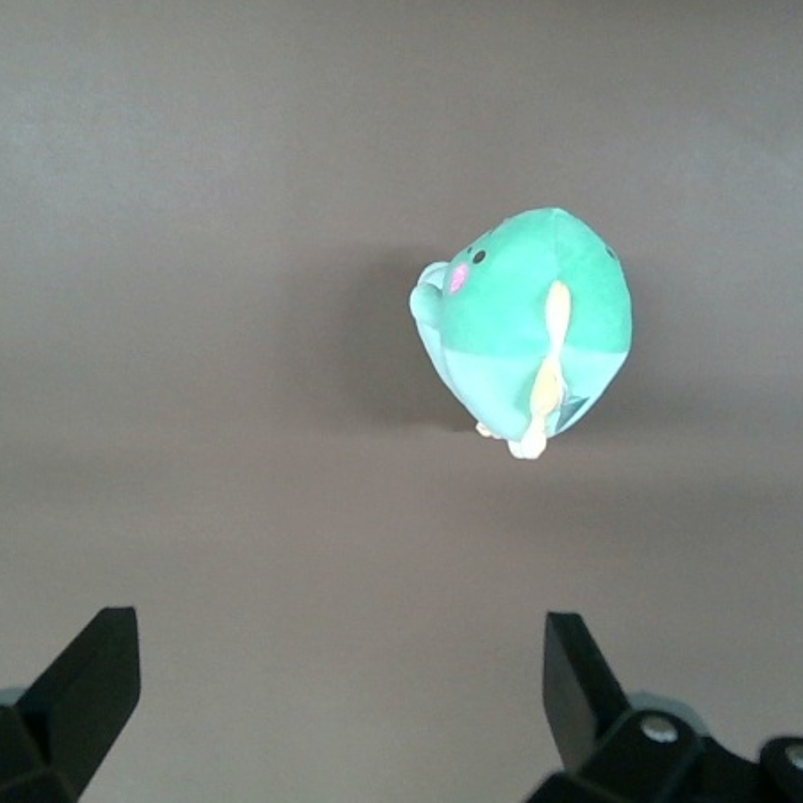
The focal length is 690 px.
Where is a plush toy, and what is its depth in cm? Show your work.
Location: (525, 316)
Opposite edges: (475, 242), (592, 406)
Size in the image = sqrt((592 - 475)^2 + (406 - 242)^2) = 201 px
Actual size: about 10.5 cm
Depth = focal length * actual size / size in the image = 690 * 10.5 / 201 = 36.0 cm
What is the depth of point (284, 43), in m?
0.485
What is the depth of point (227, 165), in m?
0.500
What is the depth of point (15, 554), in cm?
55.7
